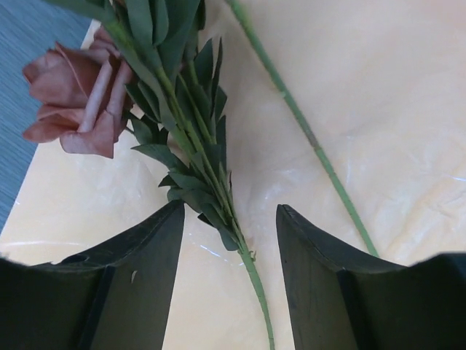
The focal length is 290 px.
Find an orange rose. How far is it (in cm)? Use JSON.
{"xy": [78, 84], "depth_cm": 10.8}
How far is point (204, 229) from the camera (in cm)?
19.6
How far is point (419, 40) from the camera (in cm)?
16.7
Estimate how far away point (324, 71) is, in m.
0.167
